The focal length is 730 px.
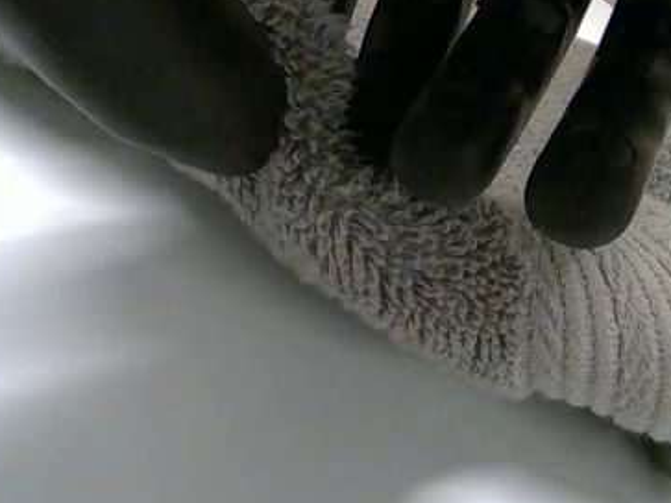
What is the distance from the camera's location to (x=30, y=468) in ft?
0.365

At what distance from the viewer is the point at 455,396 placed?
16.2cm

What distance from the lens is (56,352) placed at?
0.411ft

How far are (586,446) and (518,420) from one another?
0.021 meters

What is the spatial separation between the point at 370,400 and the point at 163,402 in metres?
0.043

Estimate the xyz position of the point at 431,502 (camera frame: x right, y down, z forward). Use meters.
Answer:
(0.019, 0.048, 0.140)

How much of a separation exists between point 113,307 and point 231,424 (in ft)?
0.101

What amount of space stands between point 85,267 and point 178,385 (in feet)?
0.097

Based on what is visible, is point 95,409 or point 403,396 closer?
point 95,409

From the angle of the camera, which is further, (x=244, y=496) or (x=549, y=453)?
(x=549, y=453)

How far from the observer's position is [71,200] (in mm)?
149

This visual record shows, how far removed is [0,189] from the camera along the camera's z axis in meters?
0.143

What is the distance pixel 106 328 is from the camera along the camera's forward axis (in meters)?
0.132

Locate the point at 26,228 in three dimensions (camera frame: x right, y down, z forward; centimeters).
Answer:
(-5.9, -0.4, 14.0)

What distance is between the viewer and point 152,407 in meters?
0.126

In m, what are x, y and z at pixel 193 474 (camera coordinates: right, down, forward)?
(-0.024, 0.037, 0.122)

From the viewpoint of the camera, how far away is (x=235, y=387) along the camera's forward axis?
0.447 feet

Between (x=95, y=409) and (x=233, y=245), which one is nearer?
(x=95, y=409)

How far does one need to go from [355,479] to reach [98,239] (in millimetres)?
68

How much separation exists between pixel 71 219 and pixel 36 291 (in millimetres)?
20

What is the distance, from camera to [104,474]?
115 millimetres
